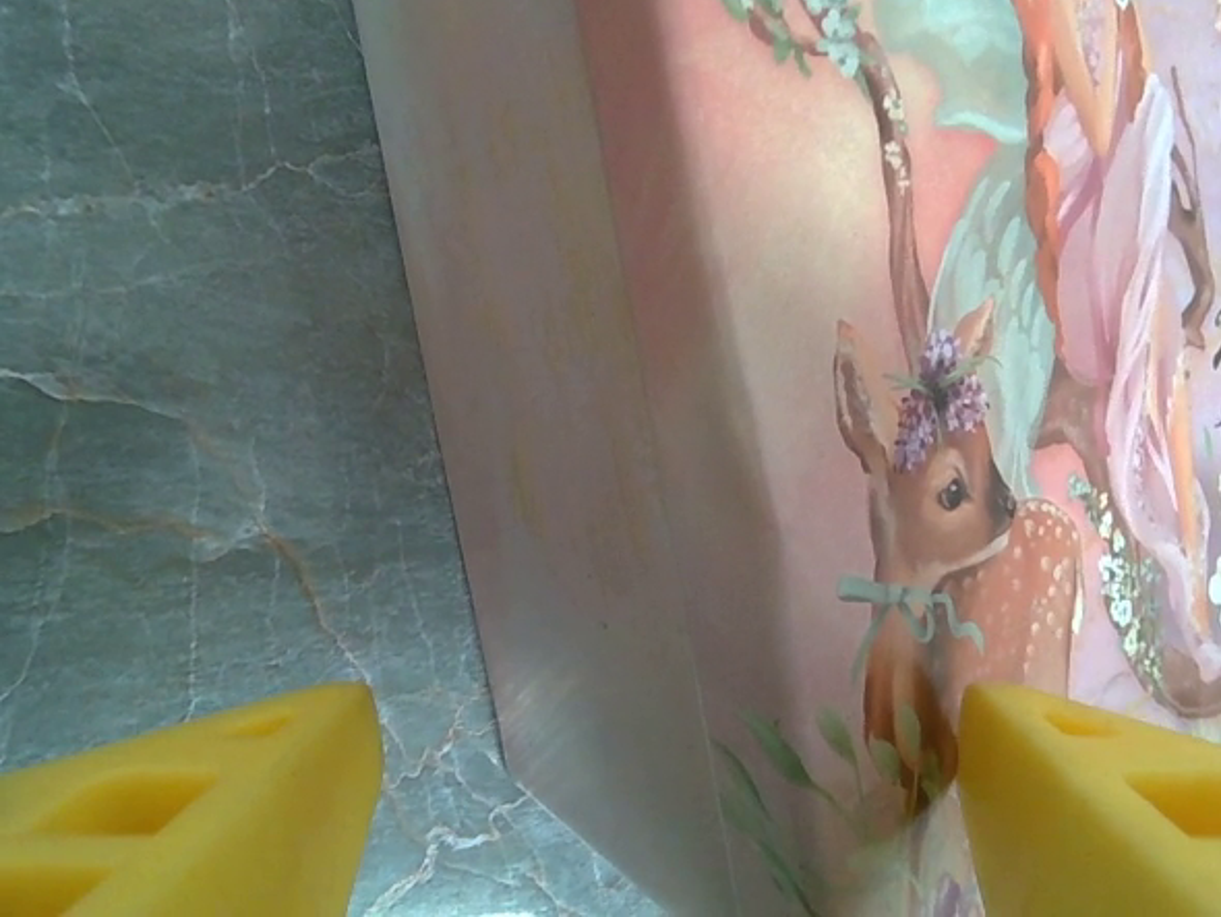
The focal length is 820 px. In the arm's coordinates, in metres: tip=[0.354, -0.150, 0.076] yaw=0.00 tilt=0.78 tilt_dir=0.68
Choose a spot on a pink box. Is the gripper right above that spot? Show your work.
Pink box: at (866, 280)
Where the gripper would land: (662, 723)
Gap right in the picture ≈ 0.011 m
Gap up in the picture ≈ 0.049 m
Picture right, in the arm's axes = (cos(yaw), sin(yaw)) = (cos(0.00), sin(0.00)) = (1.000, 0.000)
Picture up, in the arm's axes = (-sin(yaw), cos(yaw)) = (0.000, 1.000)
Move = gap right × picture right + gap up × picture up = 0.011 × (1.000, 0.000) + 0.049 × (0.000, 1.000) = (0.011, 0.049) m
New position = tip + move = (0.354, -0.150) + (0.011, 0.049) = (0.365, -0.101) m
Length of the move = √(0.011² + 0.049²) = 0.050 m
Lined up (within 0.02 m)? 0.050 ≥ 0.02, so no
